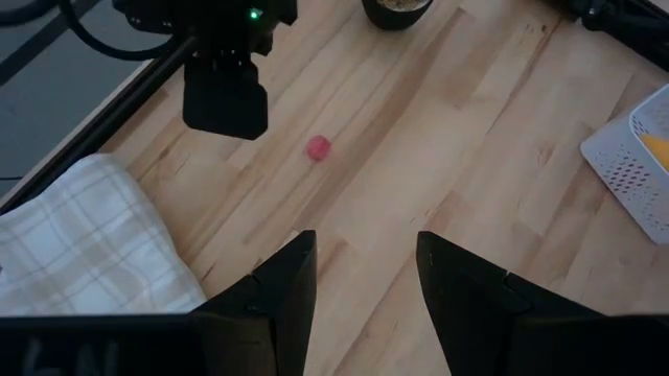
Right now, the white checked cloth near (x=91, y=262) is 351 mm from the gripper tips.
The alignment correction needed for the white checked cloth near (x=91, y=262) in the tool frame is 260 mm to the left and 129 mm down.
